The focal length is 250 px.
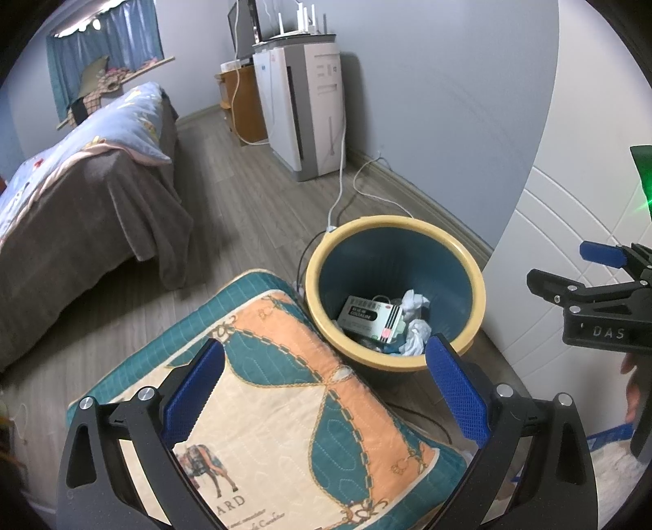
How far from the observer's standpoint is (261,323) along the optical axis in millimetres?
333

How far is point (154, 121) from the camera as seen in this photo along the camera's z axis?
2.323 ft

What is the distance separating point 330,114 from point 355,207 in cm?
38.1

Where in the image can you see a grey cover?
[82, 204]

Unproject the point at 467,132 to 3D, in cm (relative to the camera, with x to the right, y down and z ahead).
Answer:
(35.7, -34.6, 49.6)

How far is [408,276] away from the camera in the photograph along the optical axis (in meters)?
0.476

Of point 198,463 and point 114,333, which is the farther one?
point 114,333

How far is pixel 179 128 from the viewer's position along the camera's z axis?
2047 millimetres

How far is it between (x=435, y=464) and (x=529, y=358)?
0.377 meters

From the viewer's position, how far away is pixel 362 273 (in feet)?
1.531

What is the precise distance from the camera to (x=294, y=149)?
888mm

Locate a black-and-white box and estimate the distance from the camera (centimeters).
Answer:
(369, 318), 45.6 centimeters

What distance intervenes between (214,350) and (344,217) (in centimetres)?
76.5

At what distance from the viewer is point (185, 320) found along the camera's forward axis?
332 millimetres

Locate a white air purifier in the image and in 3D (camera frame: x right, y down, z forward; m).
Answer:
(310, 110), at (-0.059, -0.576, 0.782)

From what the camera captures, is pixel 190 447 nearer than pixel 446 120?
Yes

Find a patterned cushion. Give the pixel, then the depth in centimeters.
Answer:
(277,400), 26.5 centimeters

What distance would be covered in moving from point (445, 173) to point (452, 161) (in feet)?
0.157

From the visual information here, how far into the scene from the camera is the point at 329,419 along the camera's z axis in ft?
0.801

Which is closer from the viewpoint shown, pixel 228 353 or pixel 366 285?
pixel 228 353

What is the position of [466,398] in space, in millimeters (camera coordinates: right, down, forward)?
(47, 44, 67)
